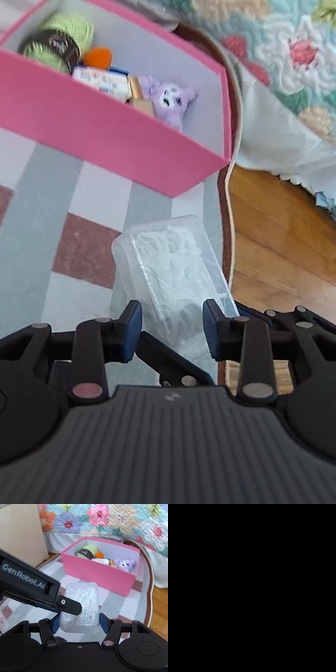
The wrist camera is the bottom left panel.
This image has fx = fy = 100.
what's the real distance the spot at (64, 612) to the pink cardboard bin at (94, 571)
Measure in inches. No need to be exact.
Answer: 9 in
Is the spot at (90, 631) farther from the camera than the spot at (139, 588), or is it the other way around?
Answer: The spot at (139, 588)
camera-to-spot at (125, 538) minus camera-to-pink cardboard bin at (94, 571)? Measure in inches. No need to be exact.
Answer: 3 in
What's the additional depth of the spot at (64, 636) compared with the spot at (64, 612)? Measure in inches. No need to be exact.
Answer: 5 in
